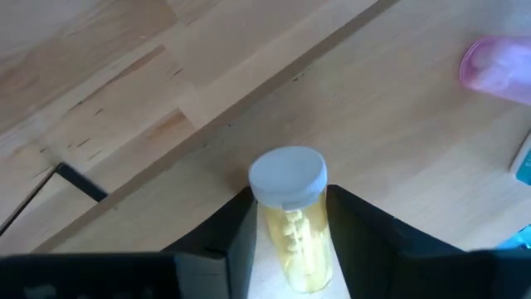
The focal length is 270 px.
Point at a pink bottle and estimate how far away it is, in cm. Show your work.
Pixel: (495, 64)
Endpoints: (495, 36), (495, 95)
Apparent size = 95 - 36 = 59 px
True size: about 2.3 cm
Depth = focal length * true size / apparent size = 270 * 2.3 / 59 = 10.5 cm
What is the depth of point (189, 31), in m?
0.208
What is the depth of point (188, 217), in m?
0.107
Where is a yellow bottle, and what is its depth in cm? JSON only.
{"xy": [290, 211], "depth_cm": 9.4}
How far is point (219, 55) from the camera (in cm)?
22.3
